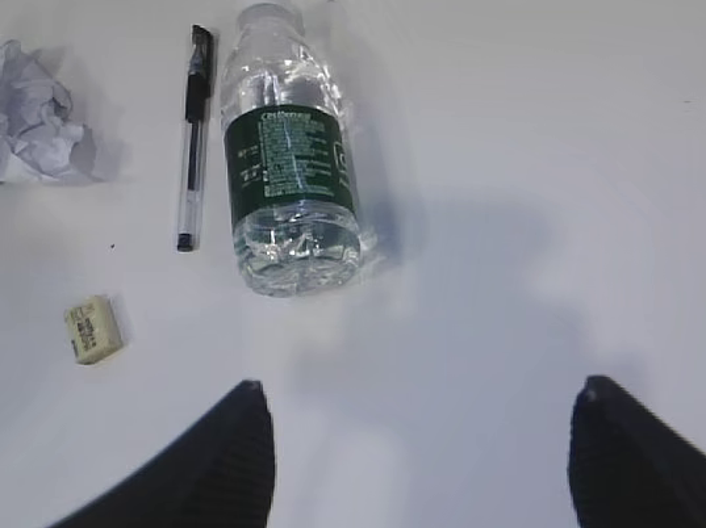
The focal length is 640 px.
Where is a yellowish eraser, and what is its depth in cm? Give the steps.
Position in the image: (92, 326)
Opposite edges: (85, 302), (101, 359)
Size in pixels = √((101 − 85)² + (359 − 302)²) = 59 px
Real size ≈ 3.3 cm
Depth = focal length × real size / size in pixels = 640 × 3.3 / 59 = 35.8 cm
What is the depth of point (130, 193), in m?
0.39
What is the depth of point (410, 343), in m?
0.32
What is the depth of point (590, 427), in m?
0.10
